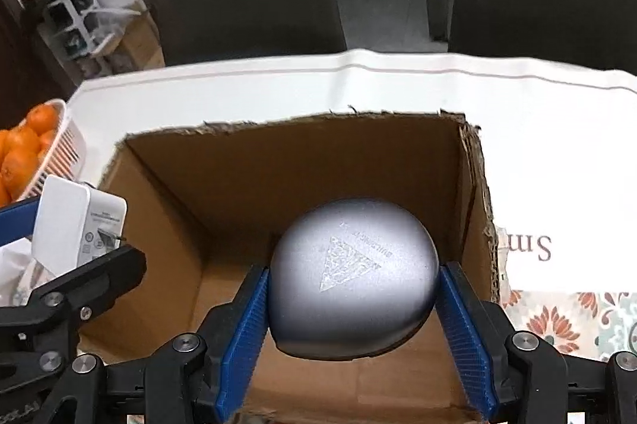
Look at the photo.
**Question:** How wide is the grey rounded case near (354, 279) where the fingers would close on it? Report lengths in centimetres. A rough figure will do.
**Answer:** roughly 5 cm

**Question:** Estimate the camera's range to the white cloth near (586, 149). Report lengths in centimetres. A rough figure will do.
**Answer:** roughly 33 cm

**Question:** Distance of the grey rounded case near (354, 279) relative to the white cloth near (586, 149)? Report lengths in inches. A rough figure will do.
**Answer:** roughly 13 in

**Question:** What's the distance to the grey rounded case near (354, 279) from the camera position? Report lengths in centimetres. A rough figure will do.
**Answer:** roughly 10 cm

